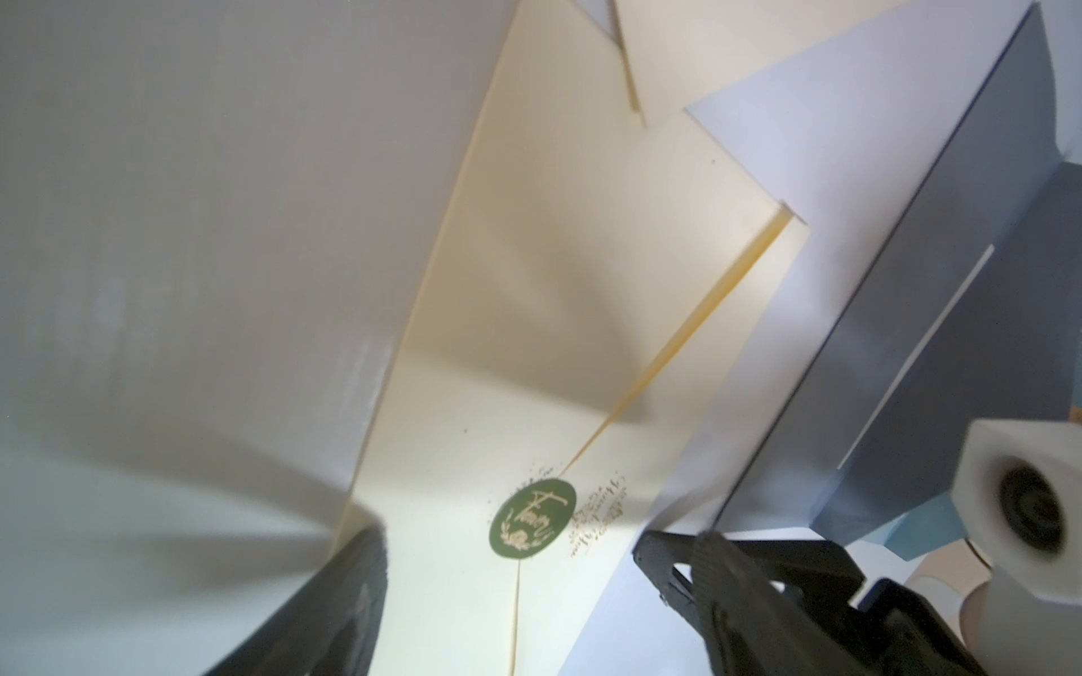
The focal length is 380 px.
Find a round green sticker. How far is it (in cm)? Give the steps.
Pixel: (531, 519)
Endpoints: (493, 550), (572, 486)
Size in pixels = √((572 − 493)² + (550 − 486)²) = 102 px
Actual size ≈ 3.1 cm
Distance from the camera = focal length × actual size / size in pixels = 380 × 3.1 / 102 = 11.5 cm
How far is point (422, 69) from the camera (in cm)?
6.3
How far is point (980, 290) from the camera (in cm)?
20.1
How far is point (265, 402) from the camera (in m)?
0.074
